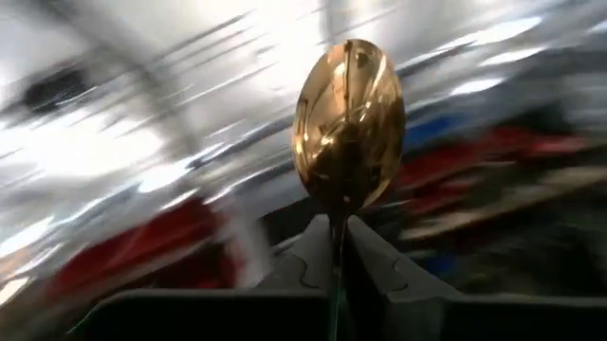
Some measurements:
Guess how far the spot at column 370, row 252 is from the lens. 76 mm.
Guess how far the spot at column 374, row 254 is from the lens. 75 mm.
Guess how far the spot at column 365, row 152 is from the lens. 93 mm.
